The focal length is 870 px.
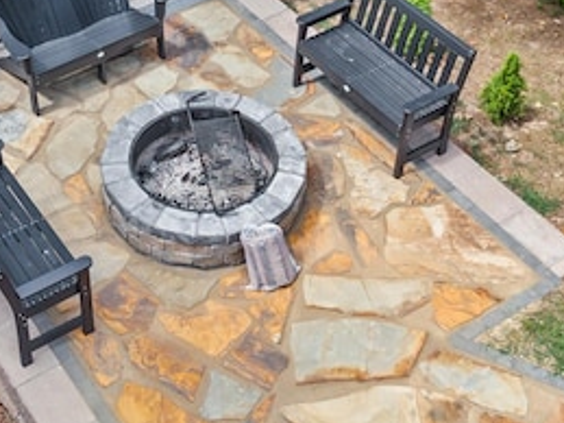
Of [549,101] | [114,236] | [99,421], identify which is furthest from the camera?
[549,101]

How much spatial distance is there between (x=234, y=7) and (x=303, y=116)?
5.10 feet

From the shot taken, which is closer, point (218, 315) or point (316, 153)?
point (218, 315)

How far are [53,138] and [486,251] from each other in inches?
131

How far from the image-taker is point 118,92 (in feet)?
23.3

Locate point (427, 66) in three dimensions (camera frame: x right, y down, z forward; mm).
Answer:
(1129, -1134, 6832)

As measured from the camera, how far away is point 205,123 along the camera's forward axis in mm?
6463

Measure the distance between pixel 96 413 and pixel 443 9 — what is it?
5.39 metres

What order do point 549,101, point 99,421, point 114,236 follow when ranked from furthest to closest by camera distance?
point 549,101 → point 114,236 → point 99,421

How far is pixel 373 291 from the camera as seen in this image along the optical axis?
5.97m

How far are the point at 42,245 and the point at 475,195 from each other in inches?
124

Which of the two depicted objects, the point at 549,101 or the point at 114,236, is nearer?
the point at 114,236

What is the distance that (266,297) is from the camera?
586 centimetres

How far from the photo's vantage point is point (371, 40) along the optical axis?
703 cm

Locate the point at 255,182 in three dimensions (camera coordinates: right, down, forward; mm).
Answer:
(-195, -218, 6338)

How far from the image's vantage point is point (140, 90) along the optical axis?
712 centimetres

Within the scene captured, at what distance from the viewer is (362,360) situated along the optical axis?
560 centimetres

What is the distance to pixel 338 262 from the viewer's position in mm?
6121

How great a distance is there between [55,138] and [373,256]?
2.60 m

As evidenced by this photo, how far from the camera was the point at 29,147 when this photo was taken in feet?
21.7

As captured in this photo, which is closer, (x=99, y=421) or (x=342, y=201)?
(x=99, y=421)

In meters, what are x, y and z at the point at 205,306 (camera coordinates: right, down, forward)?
(-0.50, 0.60, 5.78)

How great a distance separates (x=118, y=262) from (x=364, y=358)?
174 centimetres
